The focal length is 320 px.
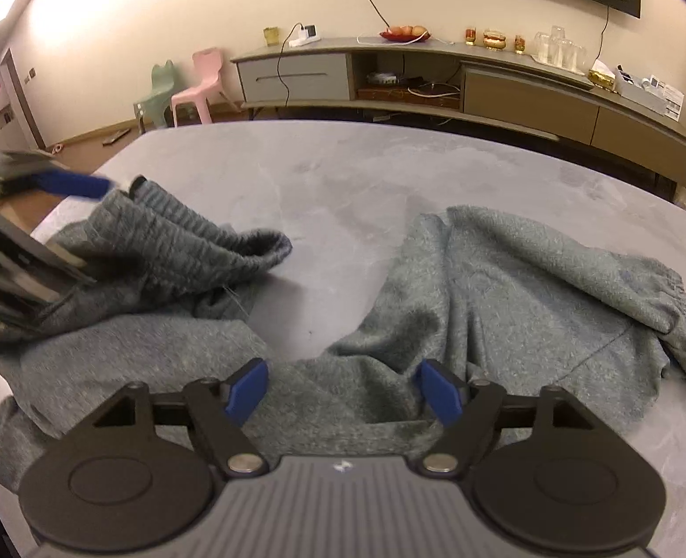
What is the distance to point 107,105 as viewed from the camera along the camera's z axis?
2.359 metres

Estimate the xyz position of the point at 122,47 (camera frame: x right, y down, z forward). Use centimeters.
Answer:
(-184.6, -199.4, 181.4)

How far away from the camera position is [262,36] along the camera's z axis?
1579 millimetres

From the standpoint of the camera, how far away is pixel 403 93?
1283mm

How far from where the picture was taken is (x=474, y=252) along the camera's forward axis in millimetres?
255

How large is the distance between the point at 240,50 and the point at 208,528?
232.3cm

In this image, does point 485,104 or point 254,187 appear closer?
point 254,187

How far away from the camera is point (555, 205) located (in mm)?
314

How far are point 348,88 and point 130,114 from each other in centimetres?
237.2

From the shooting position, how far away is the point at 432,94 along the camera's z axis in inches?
49.36

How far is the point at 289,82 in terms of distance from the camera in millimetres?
1405

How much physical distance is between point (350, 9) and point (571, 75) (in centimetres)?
112.3

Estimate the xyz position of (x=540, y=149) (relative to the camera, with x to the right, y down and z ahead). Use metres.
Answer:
(0.929, -0.616, 1.278)

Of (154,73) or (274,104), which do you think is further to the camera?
(154,73)

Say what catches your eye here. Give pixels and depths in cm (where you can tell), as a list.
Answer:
- pink chair [205,85]: 182.1 cm
- grey knitted garment [518,290]
- fruit bowl [404,37]: 121.4 cm
- long low sideboard [430,78]: 139.9 cm
- green chair [159,92]: 195.4 cm

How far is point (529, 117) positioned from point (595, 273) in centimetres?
123.0

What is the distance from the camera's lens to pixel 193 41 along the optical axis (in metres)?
1.701

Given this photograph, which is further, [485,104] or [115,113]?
[115,113]
